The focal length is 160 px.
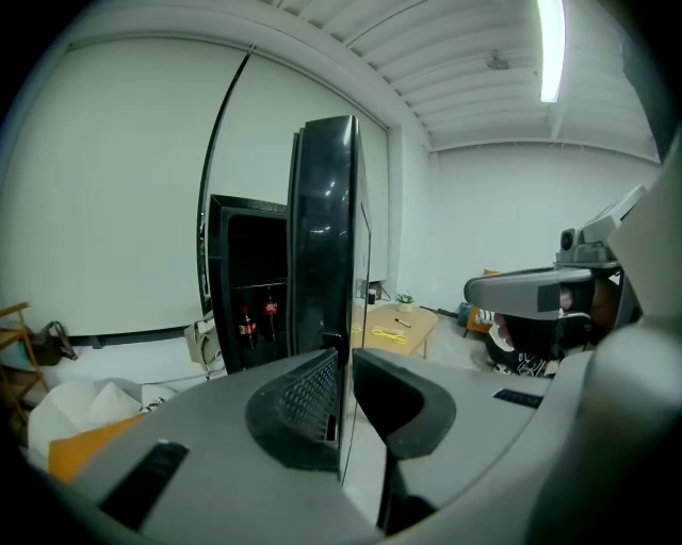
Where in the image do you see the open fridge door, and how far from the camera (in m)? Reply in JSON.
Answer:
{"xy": [326, 234], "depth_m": 0.108}

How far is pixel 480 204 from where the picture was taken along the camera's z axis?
5.912ft

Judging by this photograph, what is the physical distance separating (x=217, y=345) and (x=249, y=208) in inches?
30.93

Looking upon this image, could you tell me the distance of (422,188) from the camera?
6.544 feet

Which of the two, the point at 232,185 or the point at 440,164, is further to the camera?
the point at 440,164

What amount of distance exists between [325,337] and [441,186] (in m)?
2.920

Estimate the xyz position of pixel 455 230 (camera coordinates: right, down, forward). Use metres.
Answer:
(1.702, -0.630, 2.097)

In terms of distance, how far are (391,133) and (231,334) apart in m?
2.448

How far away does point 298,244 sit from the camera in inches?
4.40

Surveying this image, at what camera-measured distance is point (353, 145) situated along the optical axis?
0.326 feet

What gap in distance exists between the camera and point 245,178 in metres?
0.846

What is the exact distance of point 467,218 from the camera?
6.426ft

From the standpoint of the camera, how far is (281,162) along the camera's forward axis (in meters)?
0.966

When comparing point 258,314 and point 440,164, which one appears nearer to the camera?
point 258,314

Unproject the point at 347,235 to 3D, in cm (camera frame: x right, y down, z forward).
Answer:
(0.4, -2.4, 10.6)

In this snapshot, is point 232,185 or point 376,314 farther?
point 376,314

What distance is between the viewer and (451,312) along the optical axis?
2.199 m

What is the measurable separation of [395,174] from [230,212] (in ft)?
6.416
